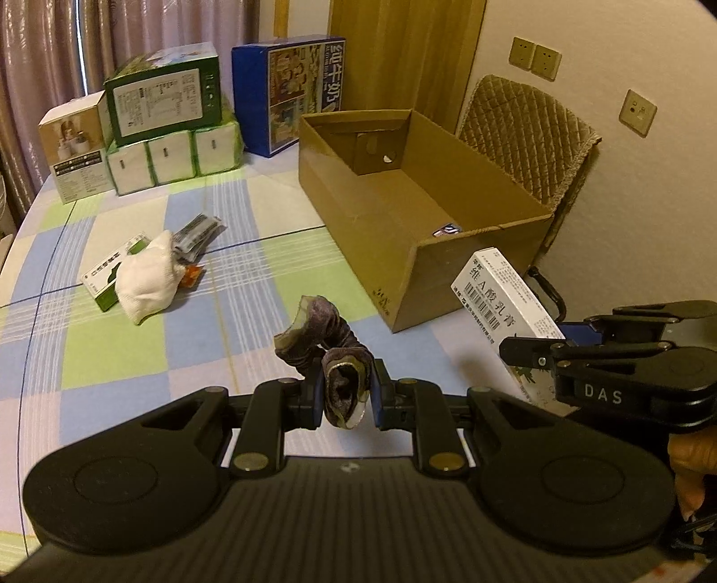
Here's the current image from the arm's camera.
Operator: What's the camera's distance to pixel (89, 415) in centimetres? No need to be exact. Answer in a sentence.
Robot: Its depth is about 25 centimetres.
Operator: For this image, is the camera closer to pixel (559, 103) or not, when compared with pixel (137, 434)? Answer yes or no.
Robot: no
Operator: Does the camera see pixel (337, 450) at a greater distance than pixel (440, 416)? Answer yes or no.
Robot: yes
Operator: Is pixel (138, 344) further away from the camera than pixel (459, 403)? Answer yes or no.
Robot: yes
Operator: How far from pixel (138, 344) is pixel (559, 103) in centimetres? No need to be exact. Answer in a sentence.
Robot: It's about 98 centimetres.
